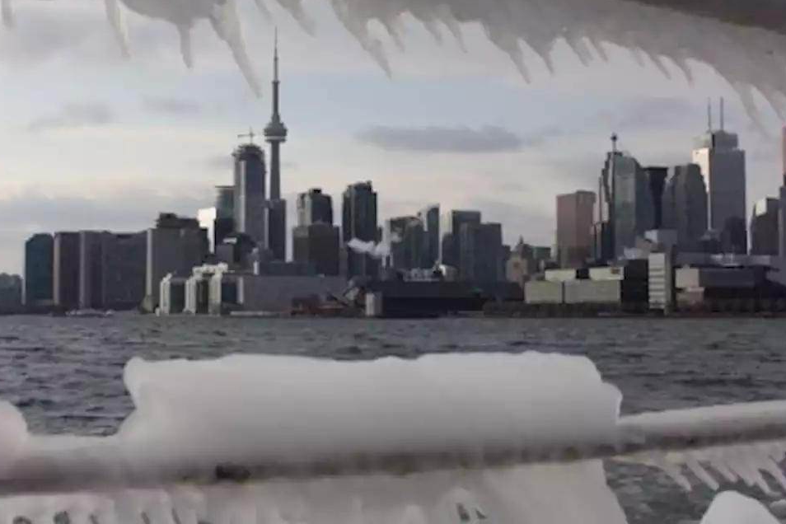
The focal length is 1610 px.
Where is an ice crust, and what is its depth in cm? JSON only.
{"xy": [361, 408], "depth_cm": 135.2}
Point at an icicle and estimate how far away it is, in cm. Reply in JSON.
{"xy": [235, 42], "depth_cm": 127.6}
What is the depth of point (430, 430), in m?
1.386
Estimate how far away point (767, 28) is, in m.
1.616
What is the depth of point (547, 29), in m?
1.470
